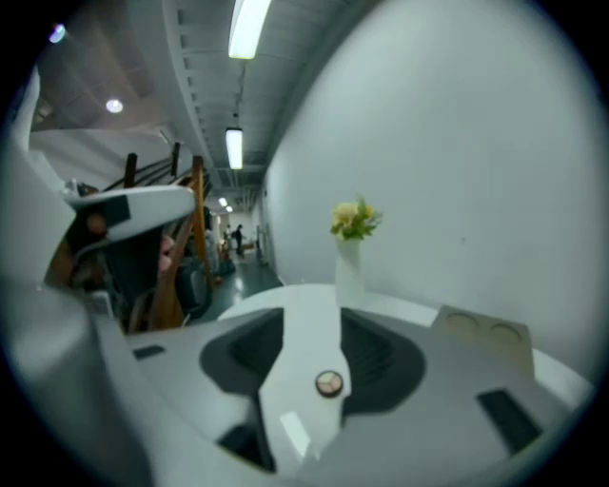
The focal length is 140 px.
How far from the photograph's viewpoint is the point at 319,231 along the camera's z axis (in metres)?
1.03

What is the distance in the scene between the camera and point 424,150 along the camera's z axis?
32.0 centimetres

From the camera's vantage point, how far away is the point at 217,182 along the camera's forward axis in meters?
3.49

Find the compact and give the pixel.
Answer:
(329, 384)

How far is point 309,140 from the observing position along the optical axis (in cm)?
98.6

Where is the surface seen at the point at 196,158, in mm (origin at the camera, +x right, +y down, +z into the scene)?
(-1955, -1430, 1923)

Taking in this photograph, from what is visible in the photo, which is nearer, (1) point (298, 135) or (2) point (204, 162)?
(1) point (298, 135)

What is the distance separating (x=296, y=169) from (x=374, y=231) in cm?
106.6

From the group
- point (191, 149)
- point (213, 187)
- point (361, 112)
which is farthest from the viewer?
point (213, 187)

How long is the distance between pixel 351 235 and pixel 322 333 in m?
0.27

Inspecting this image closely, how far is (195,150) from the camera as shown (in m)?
1.82

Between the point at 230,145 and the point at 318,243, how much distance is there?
6.387ft

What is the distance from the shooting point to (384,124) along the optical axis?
418 millimetres

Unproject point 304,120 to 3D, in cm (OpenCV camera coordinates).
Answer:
(-3.5, -104.8, 103.6)

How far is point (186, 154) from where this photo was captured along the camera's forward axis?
5.803 feet

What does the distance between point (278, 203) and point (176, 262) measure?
1.60 meters

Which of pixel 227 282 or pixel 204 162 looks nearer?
pixel 204 162

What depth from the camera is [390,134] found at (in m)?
0.41
